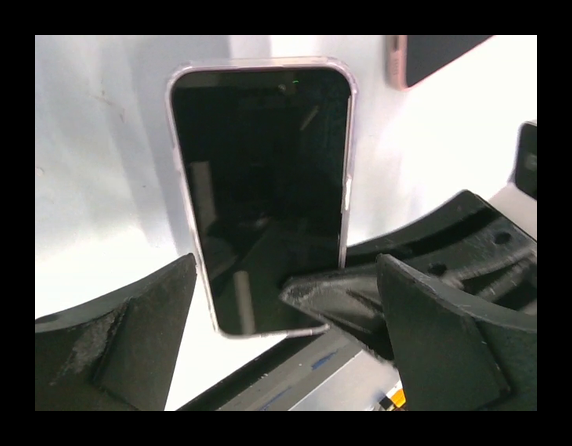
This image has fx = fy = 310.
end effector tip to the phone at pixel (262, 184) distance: 0.040m
